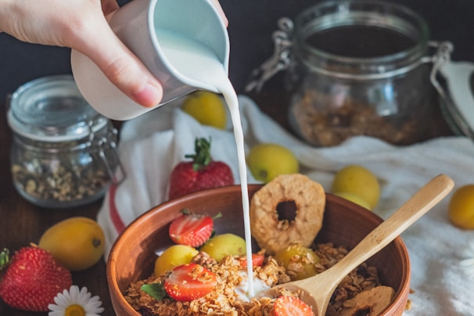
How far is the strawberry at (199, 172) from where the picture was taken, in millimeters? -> 778
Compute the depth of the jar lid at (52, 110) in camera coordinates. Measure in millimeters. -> 813
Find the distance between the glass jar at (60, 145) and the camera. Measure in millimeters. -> 796
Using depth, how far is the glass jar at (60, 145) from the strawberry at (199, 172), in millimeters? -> 107
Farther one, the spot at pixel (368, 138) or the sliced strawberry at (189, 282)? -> spot at pixel (368, 138)
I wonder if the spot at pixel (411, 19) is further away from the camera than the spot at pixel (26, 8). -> yes
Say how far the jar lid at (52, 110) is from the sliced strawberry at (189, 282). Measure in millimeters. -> 232
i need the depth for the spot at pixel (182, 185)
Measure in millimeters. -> 777
